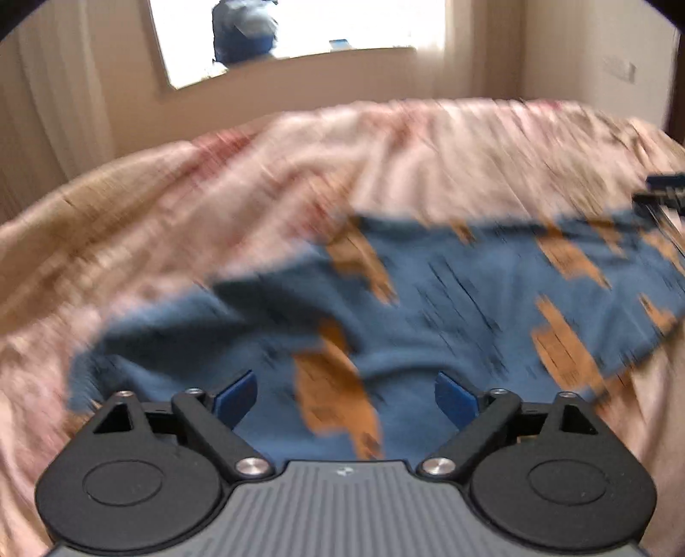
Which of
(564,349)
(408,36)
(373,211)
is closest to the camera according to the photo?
(564,349)

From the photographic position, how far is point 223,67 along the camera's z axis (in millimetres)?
1219

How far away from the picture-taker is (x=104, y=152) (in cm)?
119.9

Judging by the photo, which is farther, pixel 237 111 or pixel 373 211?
pixel 237 111

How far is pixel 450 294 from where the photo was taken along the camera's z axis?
8.98 inches

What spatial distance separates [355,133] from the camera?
403mm

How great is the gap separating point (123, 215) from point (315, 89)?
1.410 m

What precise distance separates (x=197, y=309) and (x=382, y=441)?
0.160 metres

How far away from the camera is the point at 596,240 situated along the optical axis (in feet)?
0.838

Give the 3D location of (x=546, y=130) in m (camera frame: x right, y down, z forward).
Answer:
(0.330, -0.267, 0.396)

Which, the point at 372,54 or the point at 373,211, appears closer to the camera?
the point at 373,211

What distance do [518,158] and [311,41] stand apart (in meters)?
1.768

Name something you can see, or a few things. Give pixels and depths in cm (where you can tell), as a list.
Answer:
- pink floral cover [213, 193]: 33.3 cm
- bright window [299, 30]

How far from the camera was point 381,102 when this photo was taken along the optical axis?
1491 mm

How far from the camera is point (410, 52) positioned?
1.290m

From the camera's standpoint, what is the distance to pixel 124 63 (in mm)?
991

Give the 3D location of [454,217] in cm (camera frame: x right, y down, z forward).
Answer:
(10.6, -7.4, 29.1)

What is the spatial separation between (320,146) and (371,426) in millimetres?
341
